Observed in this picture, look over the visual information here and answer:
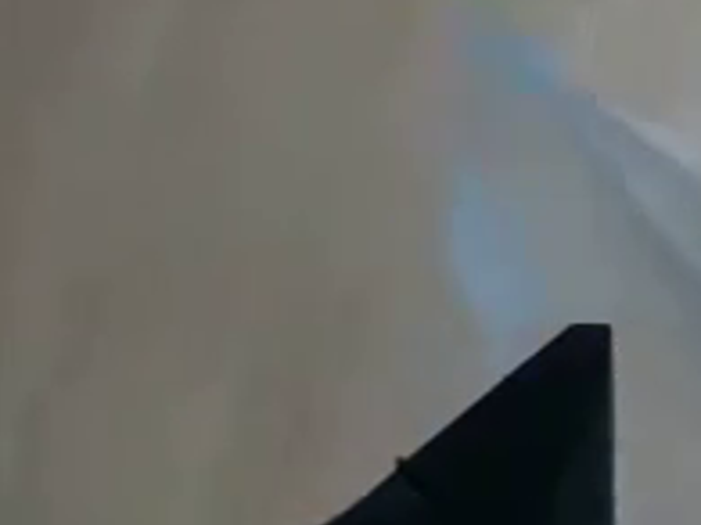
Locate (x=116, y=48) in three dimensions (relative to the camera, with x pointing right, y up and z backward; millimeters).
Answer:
(-51, 49, -281)

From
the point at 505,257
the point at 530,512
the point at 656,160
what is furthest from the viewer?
the point at 656,160

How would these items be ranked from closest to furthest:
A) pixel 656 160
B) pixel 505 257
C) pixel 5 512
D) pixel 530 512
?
pixel 530 512, pixel 5 512, pixel 505 257, pixel 656 160

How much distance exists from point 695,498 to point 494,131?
0.137 m

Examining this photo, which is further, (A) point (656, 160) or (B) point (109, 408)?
(A) point (656, 160)

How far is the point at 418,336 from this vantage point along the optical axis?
318mm

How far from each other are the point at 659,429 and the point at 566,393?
295mm

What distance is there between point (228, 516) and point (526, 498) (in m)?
0.217

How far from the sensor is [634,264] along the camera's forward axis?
371mm

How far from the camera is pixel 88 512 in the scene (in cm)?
26.4

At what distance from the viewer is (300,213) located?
0.993ft

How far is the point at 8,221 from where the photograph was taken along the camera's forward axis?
0.862ft

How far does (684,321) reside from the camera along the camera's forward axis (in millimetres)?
382

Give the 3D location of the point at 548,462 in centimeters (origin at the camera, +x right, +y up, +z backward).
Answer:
(1.3, -1.3, -7.6)

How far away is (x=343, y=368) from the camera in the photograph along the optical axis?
0.303m

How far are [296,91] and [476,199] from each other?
0.205 feet

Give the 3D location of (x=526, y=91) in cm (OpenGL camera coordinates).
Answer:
(5.3, 5.2, -35.4)

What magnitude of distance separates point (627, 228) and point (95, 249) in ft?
0.567

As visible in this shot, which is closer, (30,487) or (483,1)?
(30,487)

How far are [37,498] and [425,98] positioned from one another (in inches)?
5.61

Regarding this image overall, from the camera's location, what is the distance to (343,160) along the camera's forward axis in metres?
0.312

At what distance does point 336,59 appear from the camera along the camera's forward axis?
12.39 inches

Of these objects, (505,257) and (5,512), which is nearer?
(5,512)
